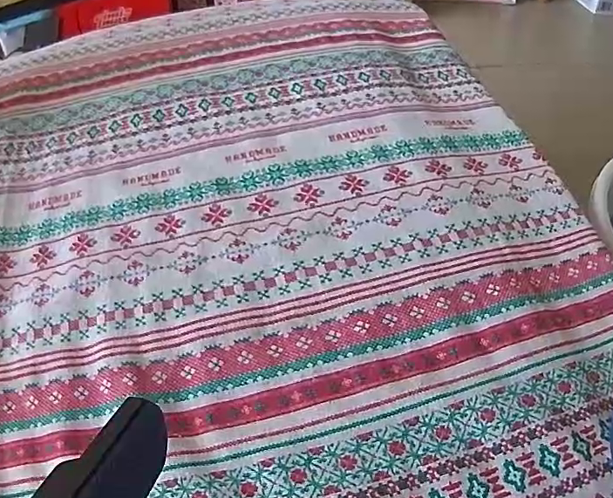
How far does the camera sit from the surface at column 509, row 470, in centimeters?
20.8 cm
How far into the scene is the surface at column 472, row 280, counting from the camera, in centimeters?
27.7 cm
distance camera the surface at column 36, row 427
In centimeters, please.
23.3 cm
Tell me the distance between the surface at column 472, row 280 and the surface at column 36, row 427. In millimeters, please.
240 mm
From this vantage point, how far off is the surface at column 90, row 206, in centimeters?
33.2 cm
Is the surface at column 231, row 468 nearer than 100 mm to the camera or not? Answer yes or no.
No
